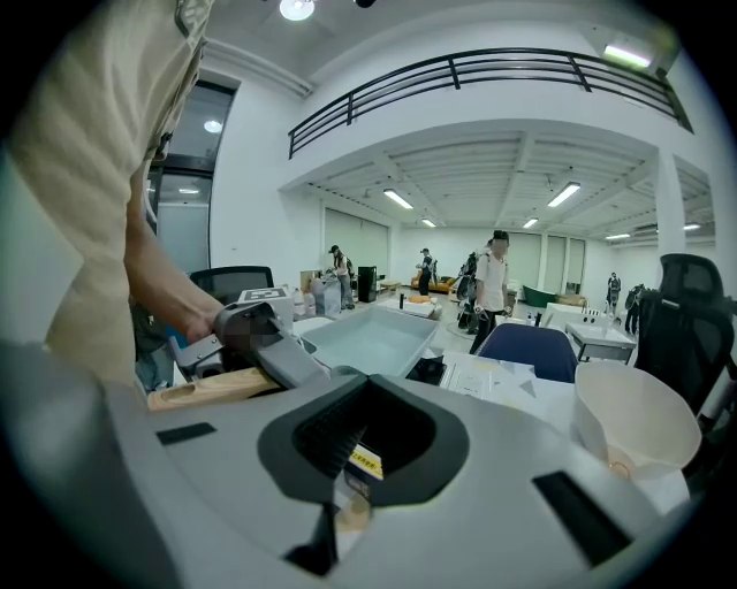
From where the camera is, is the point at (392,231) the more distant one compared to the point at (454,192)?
yep
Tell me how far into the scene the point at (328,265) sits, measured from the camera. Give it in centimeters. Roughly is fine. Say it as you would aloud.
four hundred eleven centimetres
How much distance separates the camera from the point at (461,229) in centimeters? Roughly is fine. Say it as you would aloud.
four hundred ninety-seven centimetres
